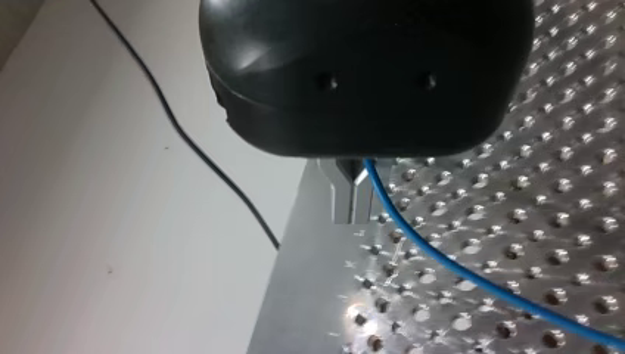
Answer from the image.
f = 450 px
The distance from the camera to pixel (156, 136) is 138.6 centimetres.
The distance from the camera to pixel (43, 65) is 183.5 centimetres.
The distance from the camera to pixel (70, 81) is 171.5 centimetres.
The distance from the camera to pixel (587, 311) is 20.6 centimetres.
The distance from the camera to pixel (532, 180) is 24.4 centimetres.
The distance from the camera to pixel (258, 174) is 114.4 centimetres.
